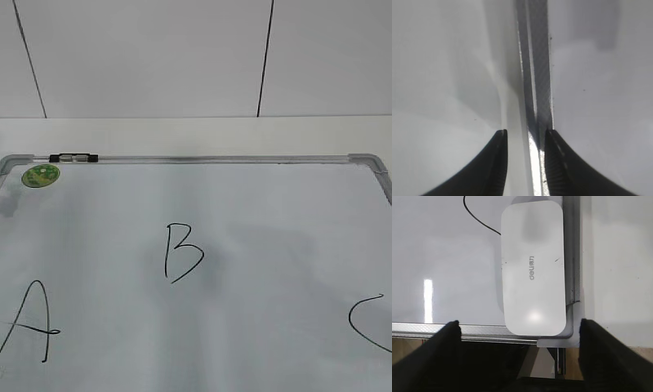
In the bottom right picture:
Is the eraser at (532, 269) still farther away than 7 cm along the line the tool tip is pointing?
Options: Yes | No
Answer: Yes
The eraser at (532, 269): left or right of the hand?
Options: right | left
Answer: right
